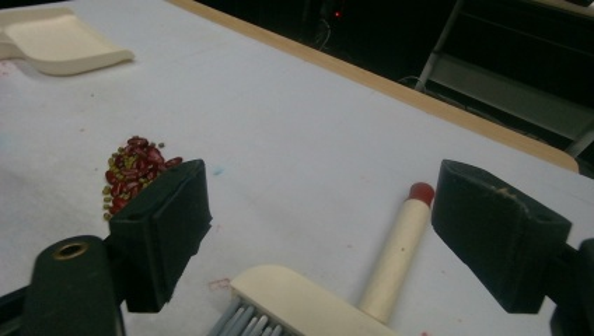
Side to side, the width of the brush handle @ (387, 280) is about 2.2 centimeters.
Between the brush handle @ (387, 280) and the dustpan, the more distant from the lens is the dustpan.
